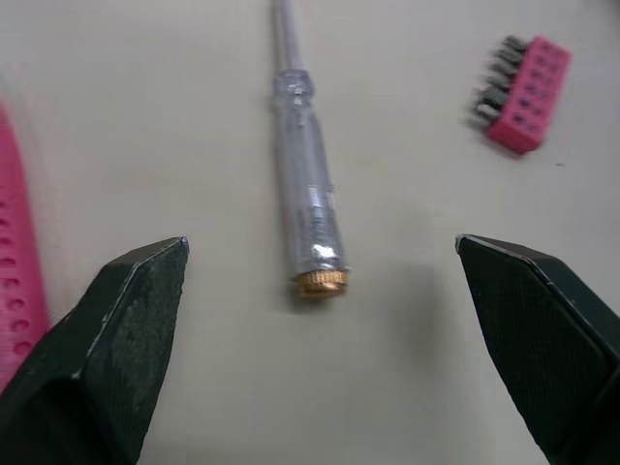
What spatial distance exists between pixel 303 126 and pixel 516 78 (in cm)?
9.2

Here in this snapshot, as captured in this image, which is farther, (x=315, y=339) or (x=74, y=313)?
(x=315, y=339)

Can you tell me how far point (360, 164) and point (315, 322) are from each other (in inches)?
2.18

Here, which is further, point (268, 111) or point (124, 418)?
point (268, 111)

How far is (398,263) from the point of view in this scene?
11.7 centimetres

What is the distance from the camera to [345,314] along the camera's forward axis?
111mm

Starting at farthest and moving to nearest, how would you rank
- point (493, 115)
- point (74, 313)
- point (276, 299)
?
point (493, 115)
point (276, 299)
point (74, 313)

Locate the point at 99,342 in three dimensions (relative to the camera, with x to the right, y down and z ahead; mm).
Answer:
(-31, 16, 56)

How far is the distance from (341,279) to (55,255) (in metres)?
0.084

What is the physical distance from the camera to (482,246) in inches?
3.45

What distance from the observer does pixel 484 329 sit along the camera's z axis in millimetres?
87

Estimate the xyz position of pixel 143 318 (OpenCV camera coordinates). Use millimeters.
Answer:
(-31, 16, 70)

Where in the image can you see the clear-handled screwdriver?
[305,184]

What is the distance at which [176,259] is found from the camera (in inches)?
3.60

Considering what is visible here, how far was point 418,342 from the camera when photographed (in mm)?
106

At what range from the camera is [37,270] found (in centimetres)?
10.5

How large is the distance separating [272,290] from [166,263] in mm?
36

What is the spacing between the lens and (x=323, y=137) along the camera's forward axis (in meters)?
0.131
